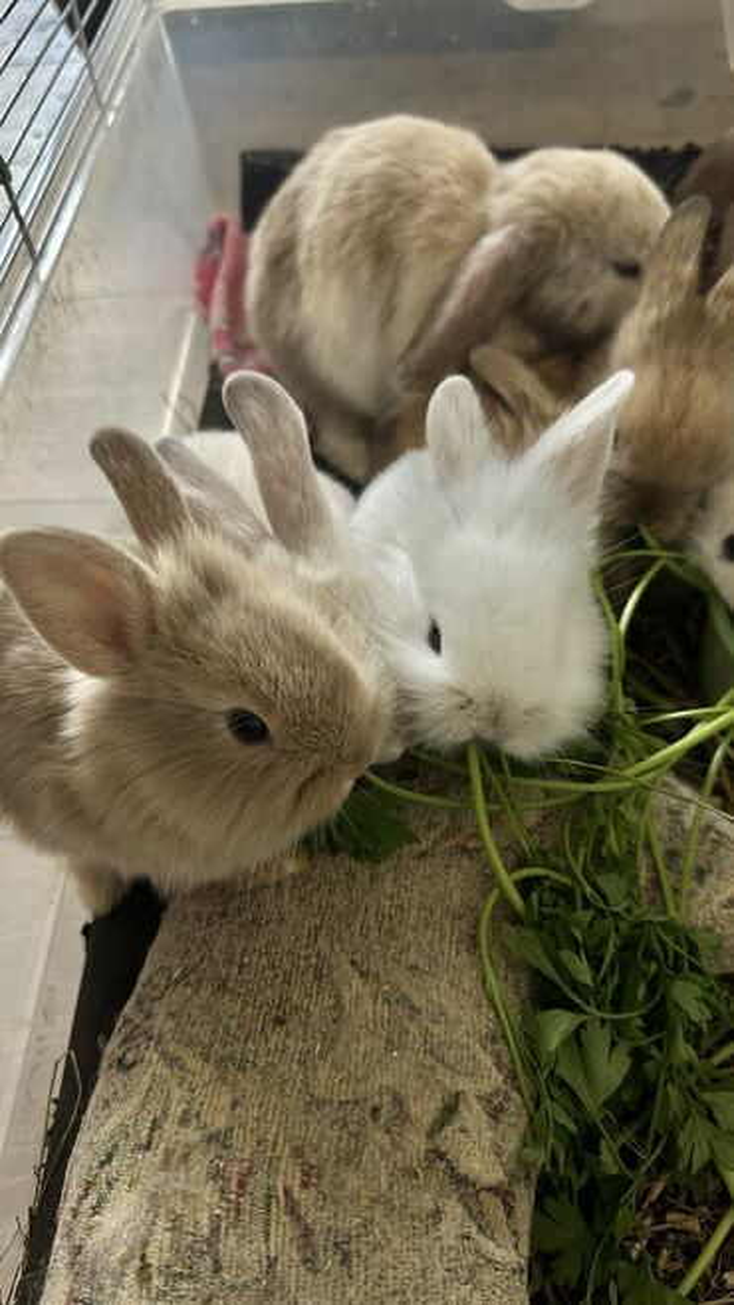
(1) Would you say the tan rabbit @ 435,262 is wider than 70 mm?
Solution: Yep
